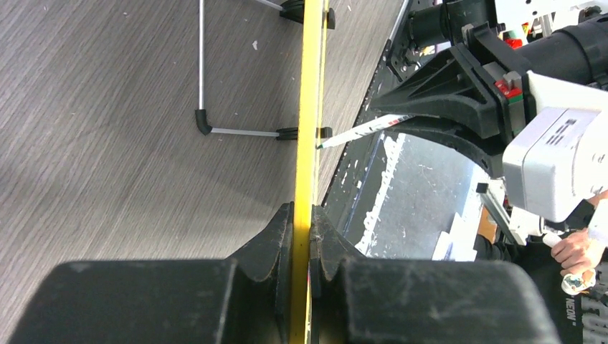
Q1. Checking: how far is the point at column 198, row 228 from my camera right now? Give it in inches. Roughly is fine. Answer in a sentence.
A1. From where the picture was taken, the point at column 198, row 228 is about 13 in away.

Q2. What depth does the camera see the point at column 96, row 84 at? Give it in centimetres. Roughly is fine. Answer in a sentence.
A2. The camera sees the point at column 96, row 84 at a depth of 25 cm.

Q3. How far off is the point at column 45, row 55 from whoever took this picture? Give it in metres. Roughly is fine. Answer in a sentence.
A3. The camera sees the point at column 45, row 55 at a depth of 0.23 m.

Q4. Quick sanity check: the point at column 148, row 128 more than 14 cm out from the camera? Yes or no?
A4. Yes.

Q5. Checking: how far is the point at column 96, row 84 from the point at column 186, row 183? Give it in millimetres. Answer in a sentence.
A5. The direct distance between the point at column 96, row 84 and the point at column 186, row 183 works out to 113 mm.

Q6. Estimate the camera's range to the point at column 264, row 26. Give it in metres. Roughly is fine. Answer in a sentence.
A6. In this image, the depth of the point at column 264, row 26 is roughly 0.36 m.

